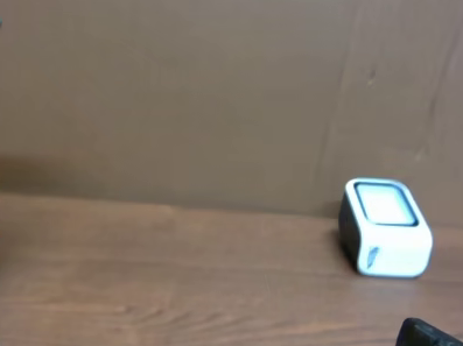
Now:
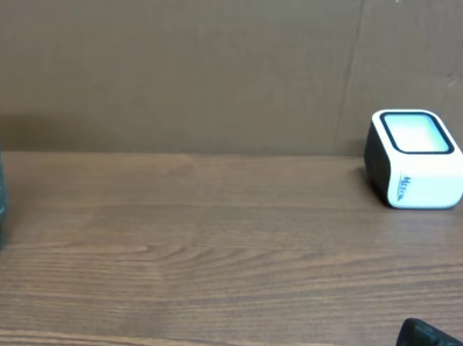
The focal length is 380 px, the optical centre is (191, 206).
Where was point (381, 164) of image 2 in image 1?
[353, 234]
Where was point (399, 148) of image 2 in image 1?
[370, 219]
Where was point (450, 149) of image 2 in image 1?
[416, 222]
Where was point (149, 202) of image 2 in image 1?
[131, 257]
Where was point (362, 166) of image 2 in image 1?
[335, 228]
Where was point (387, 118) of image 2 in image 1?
[360, 187]
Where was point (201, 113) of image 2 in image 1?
[185, 168]
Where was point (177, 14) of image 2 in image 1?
[168, 77]
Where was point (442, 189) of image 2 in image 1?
[408, 260]
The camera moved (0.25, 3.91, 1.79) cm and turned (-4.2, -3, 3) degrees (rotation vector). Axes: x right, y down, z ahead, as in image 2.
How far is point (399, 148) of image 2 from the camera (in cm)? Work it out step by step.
Same point in image 1: (370, 219)
Lens distortion: small
Corrected for the turn = (370, 219) rotated by (4.2, 3, -3) degrees = (395, 181)
Shift in y = 181 − 148 = 33 px
Pixels from centre = 181 − 206 = -25 px
Depth = (focal length × move down − pixels from centre × move ahead) / shift = (380 × 3.91 − (-25) × 1.79) / 33 = (1485.8 − (-44.75)) / 33 = 1530.55 / 33 = 46.4 cm
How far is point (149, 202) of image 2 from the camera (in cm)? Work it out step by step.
Same point in image 1: (131, 257)
Lens distortion: small
Corrected for the turn = (131, 257) rotated by (4.2, 3, -3) degrees = (154, 231)
Shift in y = 231 − 202 = 29 px
Pixels from centre = 231 − 206 = 25 px
Depth = (focal length × move down − pixels from centre × move ahead) / shift = (380 × 3.91 − 25 × 1.79) / 29 = (1485.8 − 44.75) / 29 = 1441.05 / 29 = 49.7 cm
